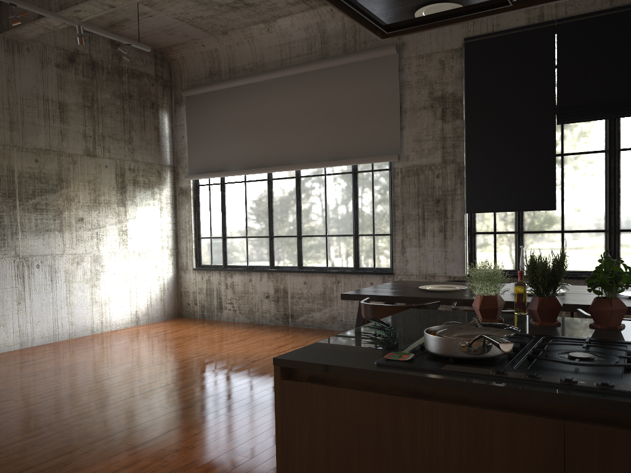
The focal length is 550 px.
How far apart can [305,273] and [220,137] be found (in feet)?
10.2

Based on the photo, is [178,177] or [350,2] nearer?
[350,2]

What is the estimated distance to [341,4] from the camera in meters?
2.07

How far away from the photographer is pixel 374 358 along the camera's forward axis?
1.77 meters

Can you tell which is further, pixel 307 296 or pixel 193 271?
pixel 193 271

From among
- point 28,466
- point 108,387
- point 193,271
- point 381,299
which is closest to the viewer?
point 28,466

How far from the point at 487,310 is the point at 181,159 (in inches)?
369

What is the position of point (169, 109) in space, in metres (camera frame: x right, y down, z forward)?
(-2.90, -2.85, 10.81)

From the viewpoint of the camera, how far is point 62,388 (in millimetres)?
6058

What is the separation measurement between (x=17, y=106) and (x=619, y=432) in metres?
9.04

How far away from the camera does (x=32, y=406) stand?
213 inches

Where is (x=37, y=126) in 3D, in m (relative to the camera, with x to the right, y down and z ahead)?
(-4.31, -1.98, 8.48)

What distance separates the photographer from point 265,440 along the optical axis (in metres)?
4.42

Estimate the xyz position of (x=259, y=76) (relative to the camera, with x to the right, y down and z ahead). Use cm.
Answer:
(-98, -312, 958)

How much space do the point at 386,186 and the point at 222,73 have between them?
396cm

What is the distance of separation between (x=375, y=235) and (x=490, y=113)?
252cm

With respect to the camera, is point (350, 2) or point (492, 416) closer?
point (492, 416)

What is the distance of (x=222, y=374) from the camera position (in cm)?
648

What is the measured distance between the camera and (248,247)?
1023cm

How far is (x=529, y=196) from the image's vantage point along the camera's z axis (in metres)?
7.53

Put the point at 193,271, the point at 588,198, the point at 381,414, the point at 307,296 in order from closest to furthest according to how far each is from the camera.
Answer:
the point at 381,414 → the point at 588,198 → the point at 307,296 → the point at 193,271

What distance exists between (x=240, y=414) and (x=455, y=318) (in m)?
3.08

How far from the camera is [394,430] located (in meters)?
1.60
